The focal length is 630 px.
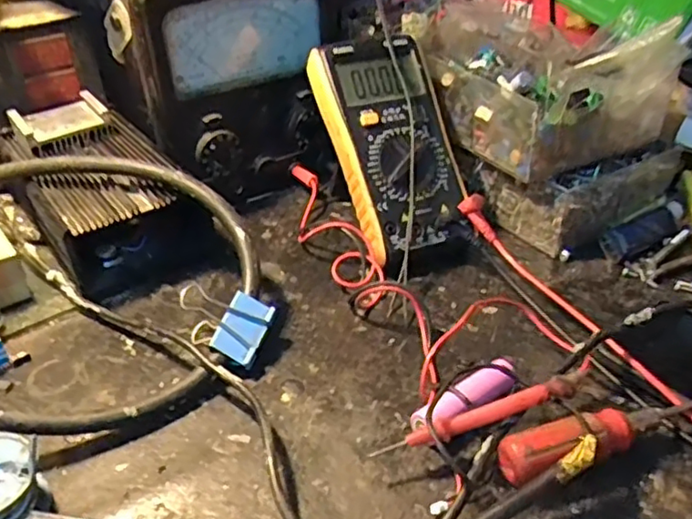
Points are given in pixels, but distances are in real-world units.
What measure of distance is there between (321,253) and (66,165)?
19.3cm

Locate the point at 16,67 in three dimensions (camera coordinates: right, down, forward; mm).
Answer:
(-275, -159, 531)

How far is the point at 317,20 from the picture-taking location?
20.41 inches

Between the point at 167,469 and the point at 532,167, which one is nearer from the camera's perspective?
the point at 167,469

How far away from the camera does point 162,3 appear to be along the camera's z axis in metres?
0.450

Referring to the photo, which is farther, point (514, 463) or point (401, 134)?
point (401, 134)

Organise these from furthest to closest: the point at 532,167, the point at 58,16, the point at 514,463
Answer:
the point at 58,16 > the point at 532,167 > the point at 514,463

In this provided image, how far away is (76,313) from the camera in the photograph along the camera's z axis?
16.66 inches

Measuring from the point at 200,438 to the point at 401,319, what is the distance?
15.1 cm

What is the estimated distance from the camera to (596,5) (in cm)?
50.8

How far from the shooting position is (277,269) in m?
0.465

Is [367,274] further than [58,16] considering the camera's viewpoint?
No

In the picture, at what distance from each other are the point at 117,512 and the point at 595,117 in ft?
1.256

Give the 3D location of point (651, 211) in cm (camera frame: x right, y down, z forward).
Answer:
(23.3, -3.6, 49.4)

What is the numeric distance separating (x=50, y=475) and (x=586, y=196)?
15.26 inches

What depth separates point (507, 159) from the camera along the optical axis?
45.3 cm

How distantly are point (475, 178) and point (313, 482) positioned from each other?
29.6 cm

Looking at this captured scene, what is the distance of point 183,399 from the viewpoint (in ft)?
1.134

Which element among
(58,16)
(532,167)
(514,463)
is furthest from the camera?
(58,16)

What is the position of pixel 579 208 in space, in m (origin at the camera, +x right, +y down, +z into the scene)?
(0.165, -0.035, 0.458)

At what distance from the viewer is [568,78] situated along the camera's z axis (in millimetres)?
468

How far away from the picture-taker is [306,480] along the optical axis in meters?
0.307

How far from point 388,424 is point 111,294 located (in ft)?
0.734
